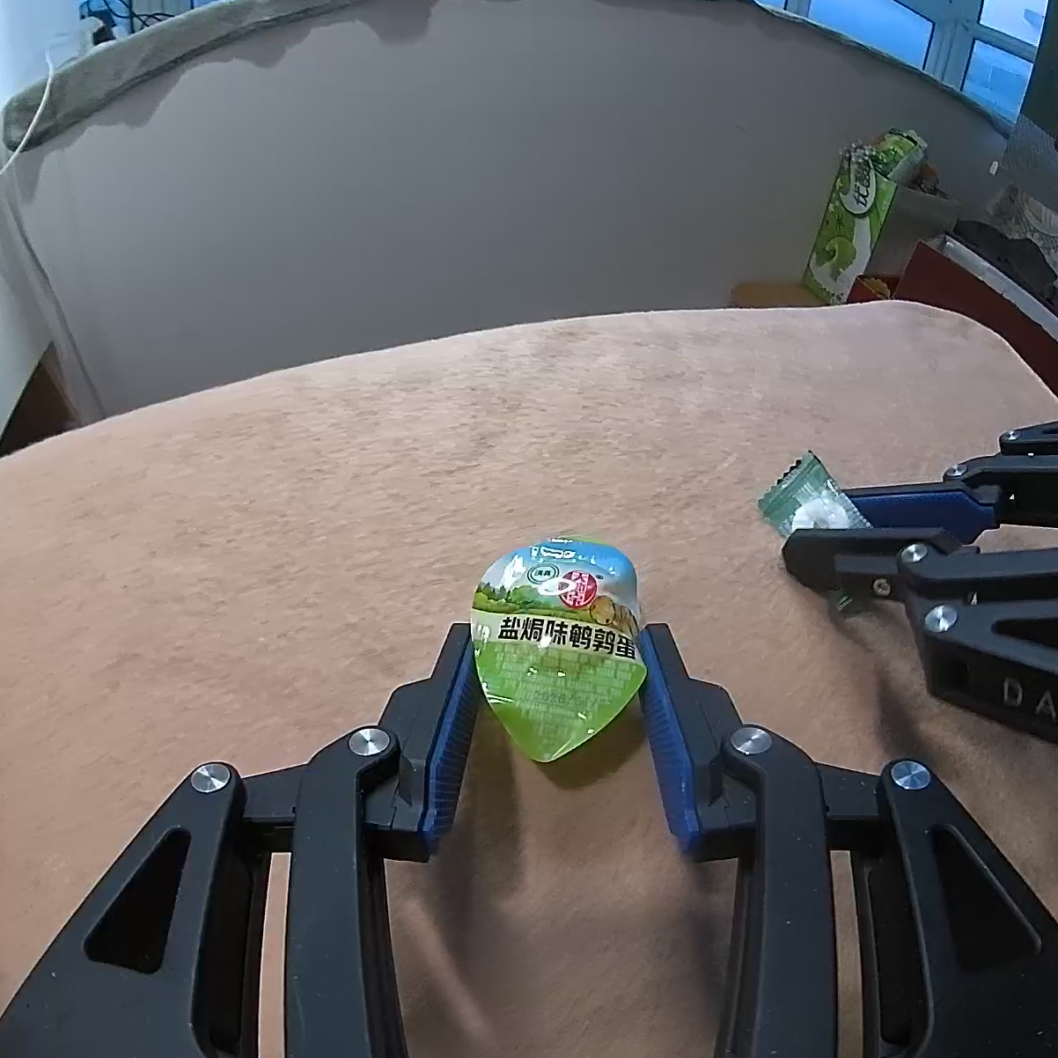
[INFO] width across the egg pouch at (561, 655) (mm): 34
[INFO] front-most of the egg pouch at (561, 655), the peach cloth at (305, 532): egg pouch
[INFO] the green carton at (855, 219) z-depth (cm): 63.4
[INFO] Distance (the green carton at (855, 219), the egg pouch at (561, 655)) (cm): 81.9
